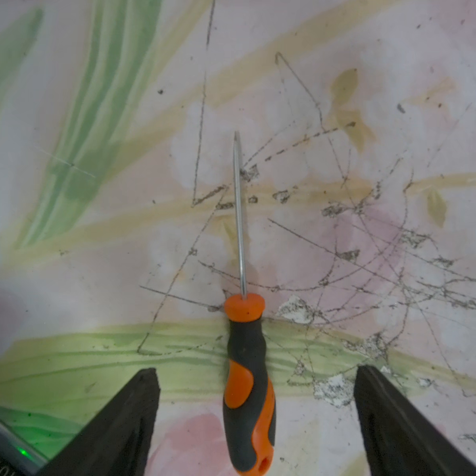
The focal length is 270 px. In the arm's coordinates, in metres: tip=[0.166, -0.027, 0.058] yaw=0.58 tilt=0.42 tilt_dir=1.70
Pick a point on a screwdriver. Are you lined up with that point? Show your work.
Screwdriver: pixel (248, 395)
Going straight down, the gripper lands at: (245, 343)
Offset right in the picture ≈ 0.001 m
Offset up in the picture ≈ -0.022 m
Picture right, in the arm's axes = (cos(yaw), sin(yaw)) = (cos(0.58), sin(0.58)) = (0.836, 0.548)
Picture up, in the arm's axes = (-sin(yaw), cos(yaw)) = (-0.548, 0.836)
Move = offset right * picture right + offset up * picture up = 0.001 * (0.836, 0.548) + (-0.022) * (-0.548, 0.836) = (0.013, -0.018) m
New position = tip + move = (0.166, -0.027) + (0.013, -0.018) = (0.179, -0.045) m
Distance to move = sqrt(0.013^2 + (-0.018)^2) = 0.022 m
Lined up (within 0.02 m)? 0.022 >= 0.02, so no
